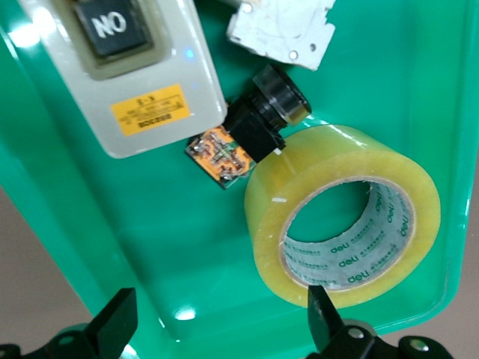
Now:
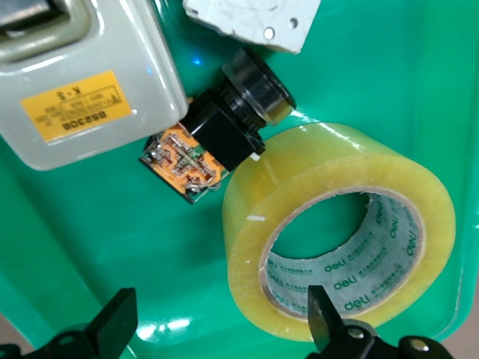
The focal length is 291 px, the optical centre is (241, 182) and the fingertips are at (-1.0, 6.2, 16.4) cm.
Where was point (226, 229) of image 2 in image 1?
[250, 211]
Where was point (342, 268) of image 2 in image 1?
[346, 250]
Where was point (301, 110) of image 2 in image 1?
[314, 114]
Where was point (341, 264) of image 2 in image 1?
[345, 246]
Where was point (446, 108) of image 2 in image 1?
[435, 113]
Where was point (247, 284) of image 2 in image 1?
[269, 256]
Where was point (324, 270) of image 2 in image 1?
[330, 251]
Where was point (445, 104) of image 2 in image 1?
[434, 110]
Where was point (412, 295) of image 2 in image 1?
[405, 270]
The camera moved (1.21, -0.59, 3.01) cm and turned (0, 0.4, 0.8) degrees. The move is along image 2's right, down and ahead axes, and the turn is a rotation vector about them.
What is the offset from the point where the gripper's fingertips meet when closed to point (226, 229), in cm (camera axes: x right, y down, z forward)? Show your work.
In image 1: (250, 211)
Lens distortion: small
Without the rotation = (250, 211) rotated by (0, -0.4, -0.8) degrees = (248, 211)
Shift in x = 248 − 226 = 22 px
Pixels from centre = 248 − 241 = 7 px
Depth = (focal length × move right − pixels from centre × move ahead) / shift = (291 × 1.21 − 7 × 3.01) / 22 = (352.11 − 21.07) / 22 = 331.04 / 22 = 15.0 cm
Right of the camera = (x − centre x) × depth / focal length = (226 − 241) × 15.0 / 291 = -0.8 cm
Down from the camera = (y − centre y) × depth / focal length = (229 − 182) × 15.0 / 291 = 2.4 cm
From the fingertips = (right, down, depth) − fingertips = (-0.8, 2.4, 15.0) − (-1.0, 6.2, 16.4) = (0.2, -3.8, -1.4) cm
Is that point where the fingertips would close? no
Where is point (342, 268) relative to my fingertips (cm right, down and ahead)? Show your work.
In image 1: (346, 250)
Lens distortion: small
Without the rotation = (346, 250) rotated by (0, -0.4, -0.8) degrees = (345, 248)
Shift in y = 248 − 268 = -20 px
Pixels from centre = 248 − 182 = 66 px
Depth = (focal length × move down − pixels from centre × move ahead) / shift = (291 × (-0.59) − 66 × 3.01) / (-20) = (-171.69 − 198.66) / (-20) = -370.35 / (-20) = 18.5 cm
Right of the camera = (x − centre x) × depth / focal length = (342 − 241) × 18.5 / 291 = 6.4 cm
Down from the camera = (y − centre y) × depth / focal length = (268 − 182) × 18.5 / 291 = 5.5 cm
From the fingertips = (right, down, depth) − fingertips = (6.4, 5.5, 18.5) − (-1.0, 6.2, 16.4) = (7.4, -0.7, 2.1) cm
Is that point where the fingertips would close? no
